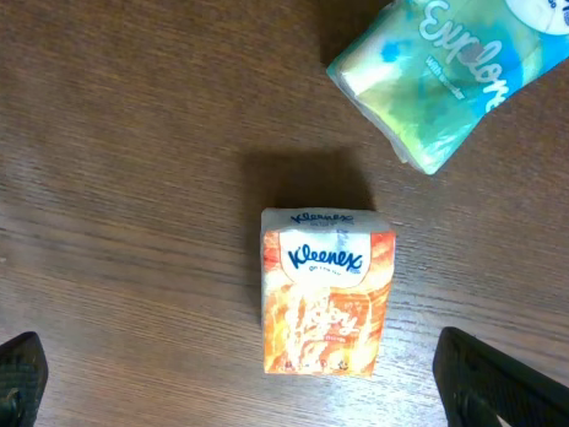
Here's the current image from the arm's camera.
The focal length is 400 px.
Question: How far is the spot at (281, 406) from the spot at (136, 58)? I need it in cm.
Answer: 19.7 cm.

Question: Where along the depth axis is the spot at (281, 406), counting from the camera? I need it in cm.
Answer: 22.8 cm.

Question: Could you tell me how far apart the spot at (332, 212) and the spot at (491, 248) really are? I need it in cm.
Answer: 8.1 cm.

Question: farther from camera: the spot at (153, 318) or the spot at (266, 231)?
Answer: The spot at (153, 318).

Question: So how far is the spot at (153, 318) from the spot at (266, 231)? I need it in cm.
Answer: 8.7 cm.

Question: What's the camera's distance to the spot at (332, 212)? I need it in cm.
Answer: 17.6 cm.

